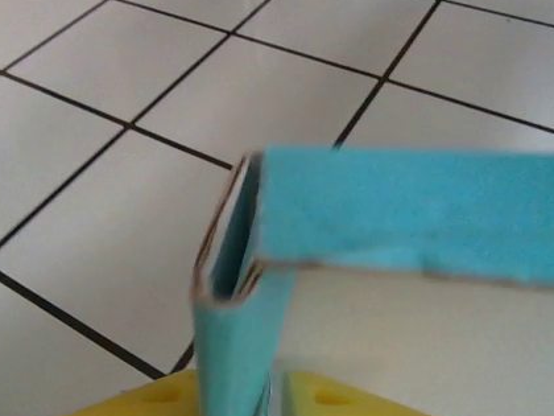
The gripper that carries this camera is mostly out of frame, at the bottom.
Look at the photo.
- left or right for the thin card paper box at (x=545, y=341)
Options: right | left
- right
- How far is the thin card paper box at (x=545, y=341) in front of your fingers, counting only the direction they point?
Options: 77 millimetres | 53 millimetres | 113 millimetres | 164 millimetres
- 77 millimetres
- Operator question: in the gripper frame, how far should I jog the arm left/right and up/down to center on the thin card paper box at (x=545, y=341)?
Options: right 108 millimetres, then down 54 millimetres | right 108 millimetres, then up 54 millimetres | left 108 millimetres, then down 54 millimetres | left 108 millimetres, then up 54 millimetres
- right 108 millimetres, then down 54 millimetres
